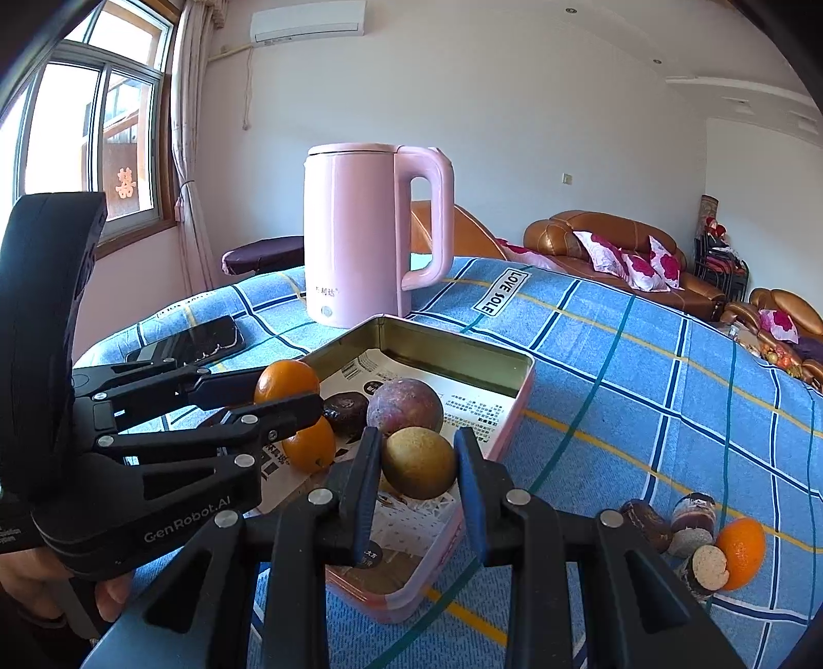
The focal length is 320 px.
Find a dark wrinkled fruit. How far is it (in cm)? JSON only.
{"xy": [344, 409], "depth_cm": 20.5}
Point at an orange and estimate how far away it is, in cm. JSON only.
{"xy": [309, 451], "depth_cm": 17.2}
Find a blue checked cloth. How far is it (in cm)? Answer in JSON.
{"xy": [636, 409], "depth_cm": 22.8}
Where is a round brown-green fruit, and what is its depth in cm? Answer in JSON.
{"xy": [418, 461], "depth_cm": 10.1}
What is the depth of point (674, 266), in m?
2.095
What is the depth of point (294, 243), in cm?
169.4
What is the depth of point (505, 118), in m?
1.838
